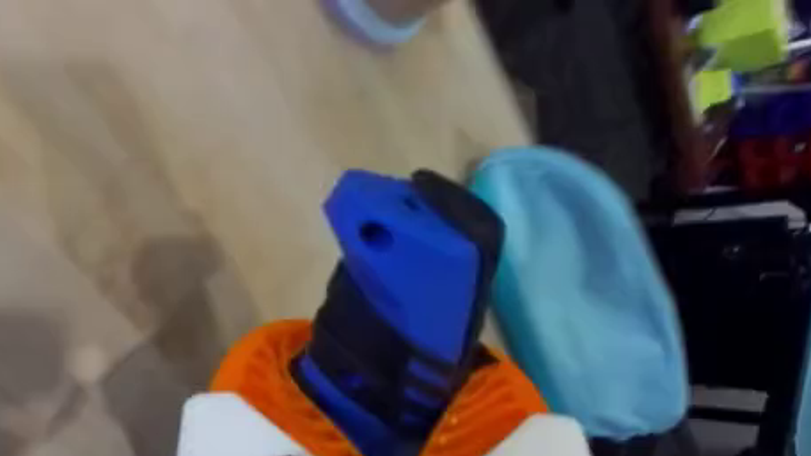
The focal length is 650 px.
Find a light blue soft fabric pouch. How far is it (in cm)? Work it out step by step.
Location: (582, 300)
Endpoints: (500, 321), (655, 264)
Apparent size = √((655 − 500)² + (321 − 264)²) = 165 px
Physical size ≈ 9.8 cm
Distance from the camera = focal length × physical size / apparent size = 650 × 9.8 / 165 = 38.6 cm
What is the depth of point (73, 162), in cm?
21.7
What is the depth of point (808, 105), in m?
2.671
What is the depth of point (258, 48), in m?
0.279
